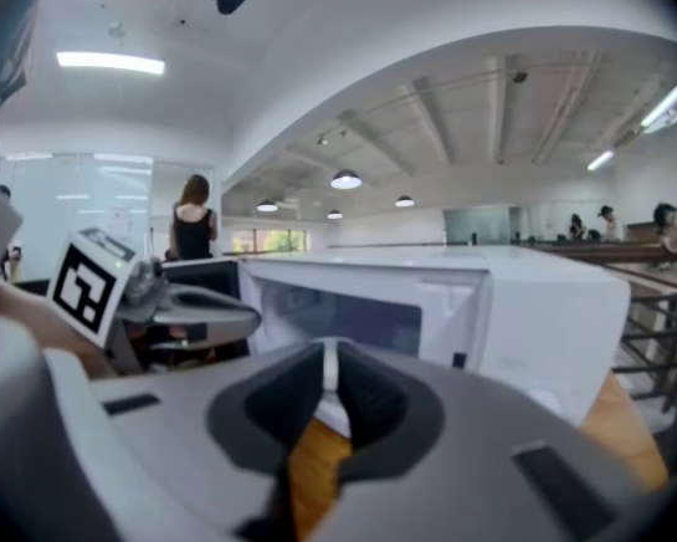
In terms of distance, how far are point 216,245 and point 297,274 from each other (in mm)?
3008

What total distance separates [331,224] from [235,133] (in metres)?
3.533

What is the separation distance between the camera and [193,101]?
67.86 inches

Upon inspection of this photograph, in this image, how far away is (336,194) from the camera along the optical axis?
5201 mm

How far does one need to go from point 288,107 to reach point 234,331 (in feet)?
6.516

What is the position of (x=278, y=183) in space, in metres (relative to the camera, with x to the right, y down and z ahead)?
(-1.639, -2.409, 4.675)

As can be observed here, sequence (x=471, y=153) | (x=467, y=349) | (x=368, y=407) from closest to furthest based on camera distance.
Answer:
(x=368, y=407)
(x=467, y=349)
(x=471, y=153)

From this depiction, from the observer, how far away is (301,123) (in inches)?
51.42

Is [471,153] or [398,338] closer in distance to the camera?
[398,338]

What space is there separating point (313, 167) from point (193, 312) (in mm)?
4769

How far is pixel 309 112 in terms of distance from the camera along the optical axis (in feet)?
3.841

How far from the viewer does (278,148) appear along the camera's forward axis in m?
1.674

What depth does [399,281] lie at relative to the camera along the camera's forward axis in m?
0.144

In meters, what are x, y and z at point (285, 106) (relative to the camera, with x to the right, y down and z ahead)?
(-0.499, -1.572, 1.365)

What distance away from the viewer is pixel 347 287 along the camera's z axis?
0.177 meters

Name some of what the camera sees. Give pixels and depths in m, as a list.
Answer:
- microwave (422,301): 0.135 m

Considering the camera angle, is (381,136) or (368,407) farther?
(381,136)

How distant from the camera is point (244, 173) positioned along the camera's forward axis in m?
2.196
